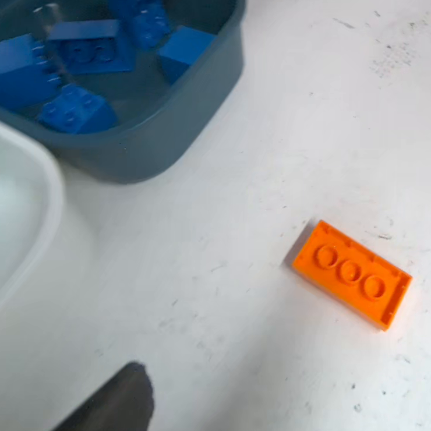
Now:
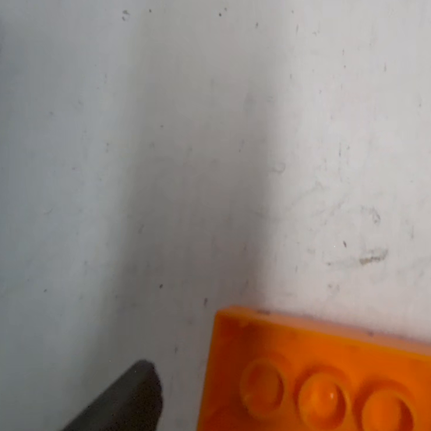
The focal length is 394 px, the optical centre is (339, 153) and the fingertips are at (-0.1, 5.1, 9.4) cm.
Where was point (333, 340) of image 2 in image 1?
[363, 251]
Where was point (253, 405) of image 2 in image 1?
[321, 260]
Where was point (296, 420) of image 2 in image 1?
[336, 274]
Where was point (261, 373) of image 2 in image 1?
[329, 250]
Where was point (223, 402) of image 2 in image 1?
[308, 254]
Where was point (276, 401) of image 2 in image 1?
[331, 263]
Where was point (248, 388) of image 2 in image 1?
[321, 253]
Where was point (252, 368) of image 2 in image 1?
[326, 247]
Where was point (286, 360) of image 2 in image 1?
[341, 250]
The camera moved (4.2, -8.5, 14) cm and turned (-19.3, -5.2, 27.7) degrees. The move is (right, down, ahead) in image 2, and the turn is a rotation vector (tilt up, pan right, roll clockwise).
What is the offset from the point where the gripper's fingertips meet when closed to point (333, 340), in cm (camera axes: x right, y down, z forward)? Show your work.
Same point in image 1: (363, 251)
Lens distortion: small
Without the rotation = (363, 251) rotated by (19.3, 5.2, -27.7) degrees = (408, 91)
Parallax in y = 91 - 340 = -249 px
Pixels from centre = 91 - 153 = -62 px
Depth = (focal length * move down - pixels from centre * move ahead) / parallax = (394 * (-8.5) - (-62) * 14) / (-249) = (-3349 - (-868)) / (-249) = -2481 / (-249) = 10.0 cm
Right of the camera ~ -0.2 cm
Down from the camera ~ 4.4 cm
From the fingertips = (right, down, depth) - fingertips = (-0.2, 4.4, 10.0) - (-0.1, 5.1, 9.4) = (-0.1, -0.7, 0.6) cm
Would the fingertips close on that exact spot? maybe
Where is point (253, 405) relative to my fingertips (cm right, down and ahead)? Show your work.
Same point in image 1: (321, 260)
Lens distortion: small
Without the rotation = (321, 260) rotated by (19.3, 5.2, -27.7) degrees = (375, 118)
Parallax in y = 118 - 405 = -287 px
Pixels from centre = 118 - 153 = -35 px
Depth = (focal length * move down - pixels from centre * move ahead) / parallax = (394 * (-8.5) - (-35) * 14) / (-287) = (-3349 - (-490)) / (-287) = -2859 / (-287) = 10.0 cm
Right of the camera ~ -2.2 cm
Down from the camera ~ 6.0 cm
From the fingertips = (right, down, depth) - fingertips = (-2.2, 6.0, 10.0) - (-0.1, 5.1, 9.4) = (-2.1, 0.9, 0.6) cm
Would the fingertips close on that exact spot? maybe
